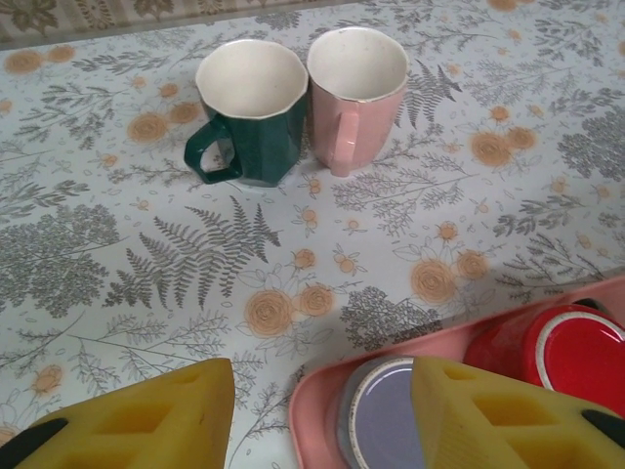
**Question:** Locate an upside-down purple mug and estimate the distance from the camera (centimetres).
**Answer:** column 386, row 416, 20.9 centimetres

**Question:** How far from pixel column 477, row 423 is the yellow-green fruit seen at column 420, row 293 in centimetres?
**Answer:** Not in view.

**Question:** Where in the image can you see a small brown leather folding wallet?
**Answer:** No small brown leather folding wallet in view.

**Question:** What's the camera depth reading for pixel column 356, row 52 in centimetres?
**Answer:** 32.1

